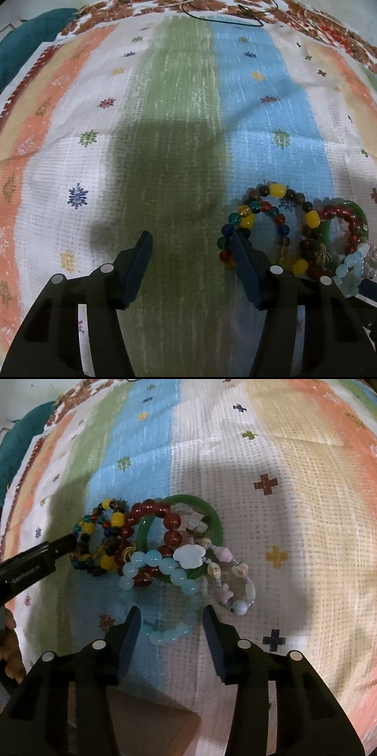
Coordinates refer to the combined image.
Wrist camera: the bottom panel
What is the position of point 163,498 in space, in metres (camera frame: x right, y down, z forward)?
(-0.021, -0.062, 0.150)

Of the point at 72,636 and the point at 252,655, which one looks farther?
the point at 72,636

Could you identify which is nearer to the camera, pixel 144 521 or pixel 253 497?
pixel 253 497

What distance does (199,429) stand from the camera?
15.0 cm

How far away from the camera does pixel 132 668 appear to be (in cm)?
13.5

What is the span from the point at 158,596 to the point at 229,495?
0.323 feet

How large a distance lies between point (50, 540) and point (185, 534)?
0.208 meters

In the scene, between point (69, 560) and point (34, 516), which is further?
point (34, 516)

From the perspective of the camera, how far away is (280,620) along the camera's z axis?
0.351 ft

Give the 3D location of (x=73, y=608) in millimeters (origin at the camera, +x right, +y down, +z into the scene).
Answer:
(-126, 46, 164)

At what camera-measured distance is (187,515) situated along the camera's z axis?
13.9cm

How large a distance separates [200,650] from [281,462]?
168mm

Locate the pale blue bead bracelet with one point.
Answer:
(166, 636)

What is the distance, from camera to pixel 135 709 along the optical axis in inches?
4.89

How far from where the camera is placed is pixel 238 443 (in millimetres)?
134

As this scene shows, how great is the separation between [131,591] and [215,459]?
14.1 centimetres

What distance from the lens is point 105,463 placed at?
0.189 metres

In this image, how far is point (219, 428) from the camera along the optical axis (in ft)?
0.469
